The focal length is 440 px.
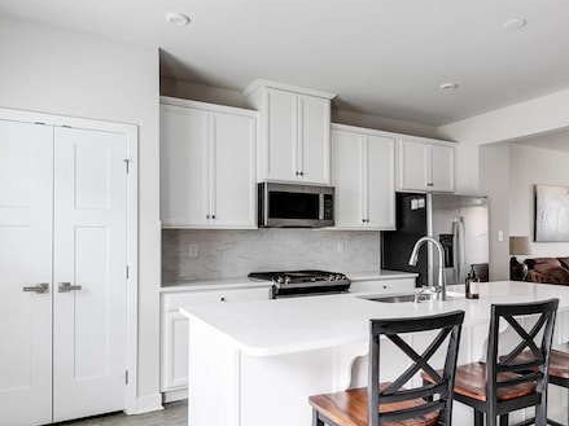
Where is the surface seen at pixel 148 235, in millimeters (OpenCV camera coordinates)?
(-980, 164, 3302)

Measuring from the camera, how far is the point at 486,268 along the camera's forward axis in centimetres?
460

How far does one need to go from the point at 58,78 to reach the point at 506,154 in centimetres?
461

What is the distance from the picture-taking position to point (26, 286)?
2960 millimetres

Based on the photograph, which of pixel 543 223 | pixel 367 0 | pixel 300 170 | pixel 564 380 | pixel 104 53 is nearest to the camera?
pixel 564 380

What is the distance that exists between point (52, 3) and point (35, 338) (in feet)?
6.86

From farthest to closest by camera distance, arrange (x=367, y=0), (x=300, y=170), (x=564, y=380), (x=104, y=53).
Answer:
(x=300, y=170) → (x=104, y=53) → (x=367, y=0) → (x=564, y=380)

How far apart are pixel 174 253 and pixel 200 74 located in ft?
5.15

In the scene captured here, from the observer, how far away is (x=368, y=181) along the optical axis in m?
4.55

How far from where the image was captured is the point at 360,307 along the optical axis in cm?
225

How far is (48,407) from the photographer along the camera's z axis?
117 inches

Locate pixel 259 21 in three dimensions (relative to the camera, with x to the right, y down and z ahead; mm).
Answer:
(-151, -1248, 2940)

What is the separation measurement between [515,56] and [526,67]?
29cm

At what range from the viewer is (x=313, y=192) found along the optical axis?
13.5 ft

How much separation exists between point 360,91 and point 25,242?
302 centimetres

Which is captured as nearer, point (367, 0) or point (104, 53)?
point (367, 0)

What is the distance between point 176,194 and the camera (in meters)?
3.64

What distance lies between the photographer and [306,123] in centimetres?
415

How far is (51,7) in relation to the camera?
9.39 feet

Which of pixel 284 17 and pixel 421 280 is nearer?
pixel 284 17

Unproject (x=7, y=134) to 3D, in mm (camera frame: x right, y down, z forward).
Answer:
(-1737, -495, 2955)

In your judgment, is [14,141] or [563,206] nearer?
[14,141]

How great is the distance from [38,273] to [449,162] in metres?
4.23
